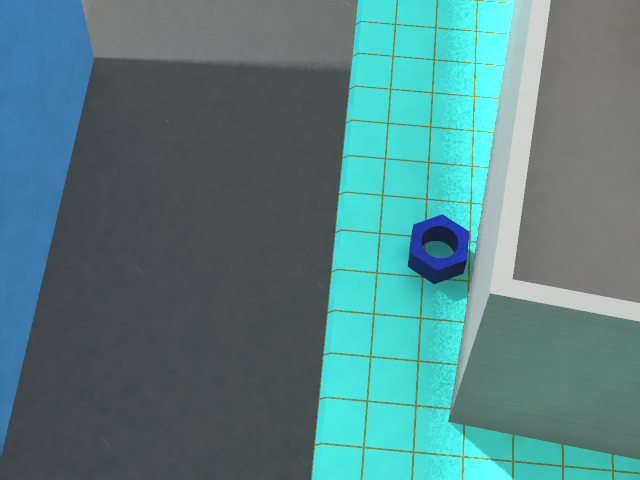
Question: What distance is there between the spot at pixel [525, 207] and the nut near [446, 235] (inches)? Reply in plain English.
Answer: Best guess: 1.0 inches.

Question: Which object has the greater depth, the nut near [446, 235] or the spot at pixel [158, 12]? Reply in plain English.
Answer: Farther: the spot at pixel [158, 12]

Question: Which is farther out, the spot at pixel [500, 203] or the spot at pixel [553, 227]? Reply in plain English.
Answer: It's the spot at pixel [553, 227].

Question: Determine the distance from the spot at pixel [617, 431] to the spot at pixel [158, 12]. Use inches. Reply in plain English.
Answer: roughly 47.8 inches

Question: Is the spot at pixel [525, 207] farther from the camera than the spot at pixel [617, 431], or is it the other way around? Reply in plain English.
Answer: My answer is the spot at pixel [525, 207].

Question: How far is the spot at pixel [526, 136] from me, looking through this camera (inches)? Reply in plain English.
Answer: 10.7 inches, roughly.

